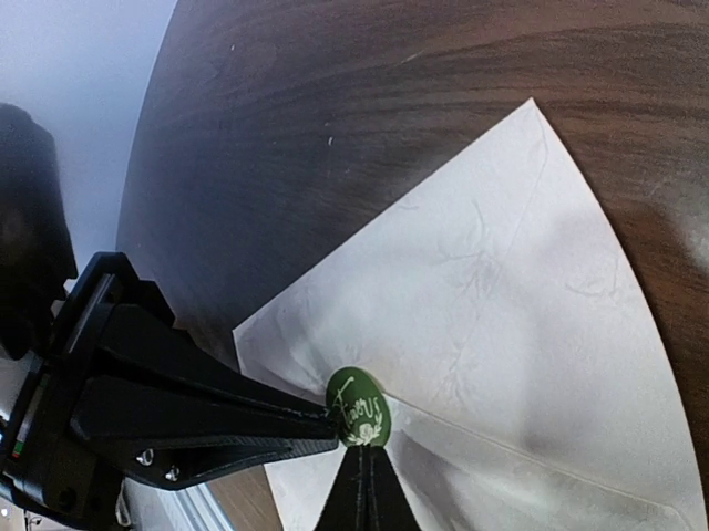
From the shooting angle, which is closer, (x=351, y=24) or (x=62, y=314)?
(x=62, y=314)

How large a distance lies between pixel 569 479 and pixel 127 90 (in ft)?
2.189

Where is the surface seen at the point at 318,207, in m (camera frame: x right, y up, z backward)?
(-0.015, 0.021, -0.137)

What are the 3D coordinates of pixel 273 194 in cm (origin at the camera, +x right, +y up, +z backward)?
(-3.8, 3.0, -16.0)

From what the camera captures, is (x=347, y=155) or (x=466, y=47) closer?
(x=466, y=47)

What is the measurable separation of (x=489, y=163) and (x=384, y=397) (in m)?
0.072

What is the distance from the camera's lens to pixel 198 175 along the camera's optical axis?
0.764 ft

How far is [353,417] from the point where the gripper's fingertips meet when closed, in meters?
0.023

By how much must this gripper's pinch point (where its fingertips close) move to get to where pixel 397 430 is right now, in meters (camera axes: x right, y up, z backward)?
(0.009, 0.005, -0.011)

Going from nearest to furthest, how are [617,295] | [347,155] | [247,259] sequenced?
1. [617,295]
2. [347,155]
3. [247,259]

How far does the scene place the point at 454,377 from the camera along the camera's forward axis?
9.2cm

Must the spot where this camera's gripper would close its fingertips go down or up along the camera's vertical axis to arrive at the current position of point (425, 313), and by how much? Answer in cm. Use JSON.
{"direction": "up", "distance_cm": 4.1}

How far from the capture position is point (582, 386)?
6.9 cm

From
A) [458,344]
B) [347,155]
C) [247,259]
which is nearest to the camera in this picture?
[458,344]

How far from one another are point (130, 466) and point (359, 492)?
8.1 cm

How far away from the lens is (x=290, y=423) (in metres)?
0.103

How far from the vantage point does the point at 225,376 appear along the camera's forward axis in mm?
104

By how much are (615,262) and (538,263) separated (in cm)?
1.8

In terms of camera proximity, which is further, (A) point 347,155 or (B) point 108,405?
(A) point 347,155

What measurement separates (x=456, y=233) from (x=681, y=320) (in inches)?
2.31

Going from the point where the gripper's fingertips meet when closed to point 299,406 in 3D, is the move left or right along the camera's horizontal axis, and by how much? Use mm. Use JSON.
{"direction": "left", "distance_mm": 20}

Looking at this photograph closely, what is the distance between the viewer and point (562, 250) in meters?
0.075

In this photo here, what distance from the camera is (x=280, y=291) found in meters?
0.151

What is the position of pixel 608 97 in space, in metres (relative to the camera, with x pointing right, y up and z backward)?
(0.056, 0.037, -0.066)

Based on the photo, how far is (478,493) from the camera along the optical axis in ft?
0.271

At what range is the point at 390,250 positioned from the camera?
110mm

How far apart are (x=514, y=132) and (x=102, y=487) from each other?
17.0cm
